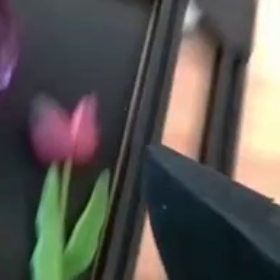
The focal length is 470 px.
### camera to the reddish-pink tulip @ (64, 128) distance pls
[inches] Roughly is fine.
12 inches

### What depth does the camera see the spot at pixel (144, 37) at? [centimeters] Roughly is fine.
38 centimeters

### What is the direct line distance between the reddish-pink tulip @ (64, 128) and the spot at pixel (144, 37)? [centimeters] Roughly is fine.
11 centimeters

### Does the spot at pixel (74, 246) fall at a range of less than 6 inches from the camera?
Nope

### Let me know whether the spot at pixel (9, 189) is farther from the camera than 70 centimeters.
Nope

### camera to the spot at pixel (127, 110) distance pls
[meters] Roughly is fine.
0.36 meters

